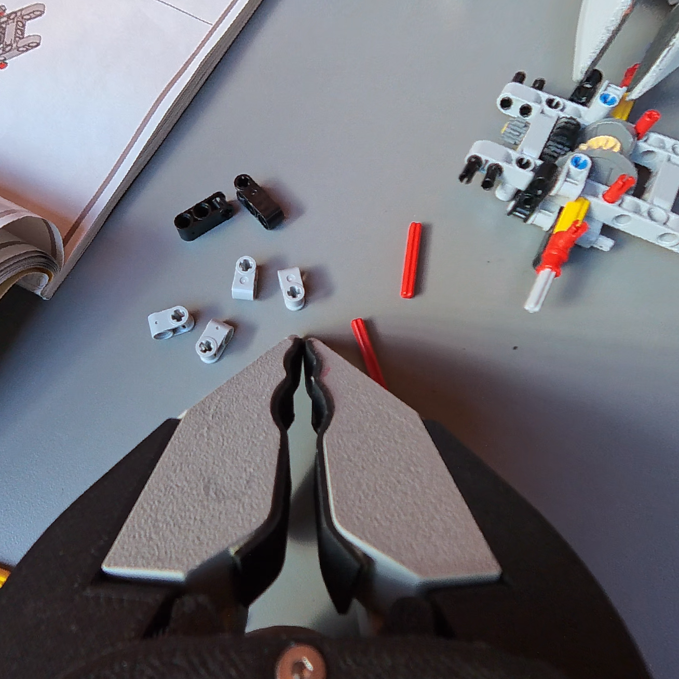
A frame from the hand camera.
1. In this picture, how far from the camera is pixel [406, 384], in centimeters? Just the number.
15.3
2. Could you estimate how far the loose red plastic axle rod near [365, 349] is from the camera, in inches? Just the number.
6.0
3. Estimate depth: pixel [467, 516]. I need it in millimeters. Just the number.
73
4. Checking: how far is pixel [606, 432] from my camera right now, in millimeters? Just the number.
154
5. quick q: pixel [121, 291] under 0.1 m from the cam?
No
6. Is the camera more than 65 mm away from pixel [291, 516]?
Yes
